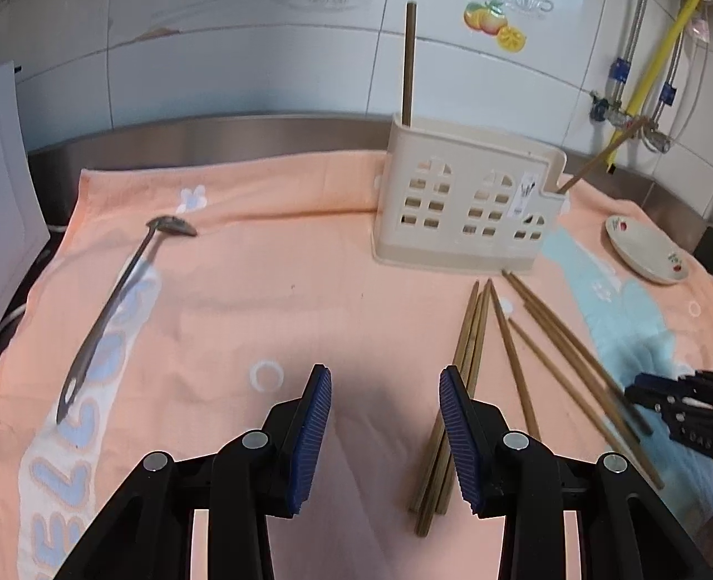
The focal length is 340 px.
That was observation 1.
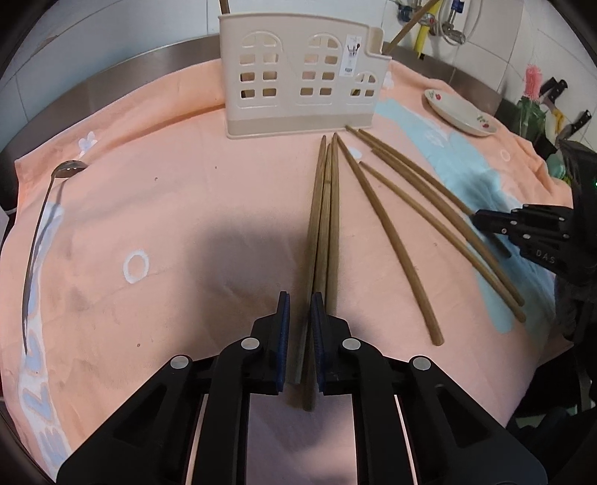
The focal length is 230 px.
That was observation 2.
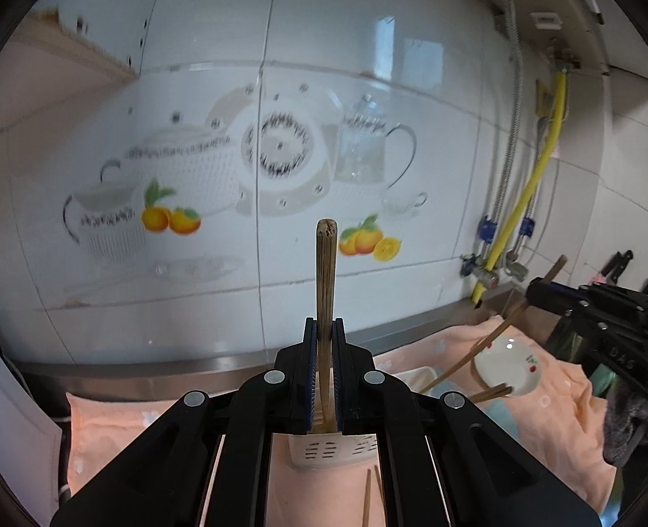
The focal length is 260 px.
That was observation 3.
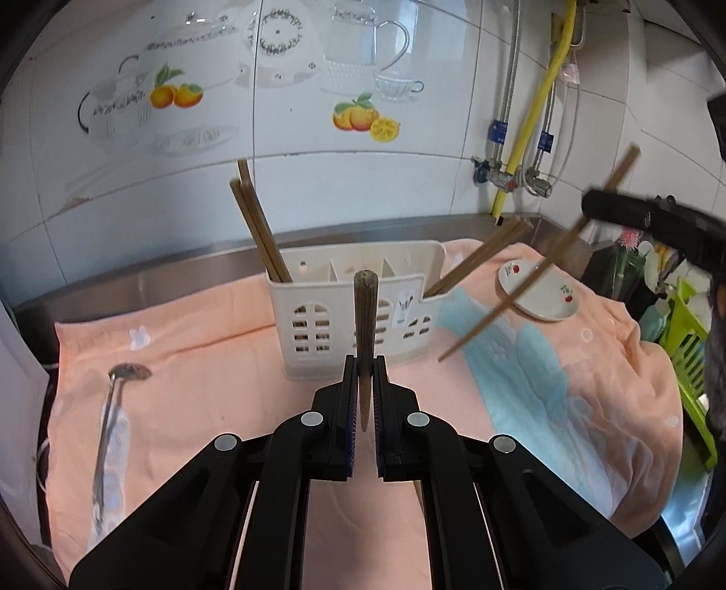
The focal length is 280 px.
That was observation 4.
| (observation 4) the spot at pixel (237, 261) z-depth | 334 mm |
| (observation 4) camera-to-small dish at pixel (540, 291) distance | 496 mm |
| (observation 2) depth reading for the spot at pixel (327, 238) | 165 mm |
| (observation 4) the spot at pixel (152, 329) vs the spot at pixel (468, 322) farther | The spot at pixel (468, 322) |
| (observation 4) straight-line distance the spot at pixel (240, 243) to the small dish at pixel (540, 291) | 552 mm |
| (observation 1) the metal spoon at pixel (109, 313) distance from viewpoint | 240 mm |
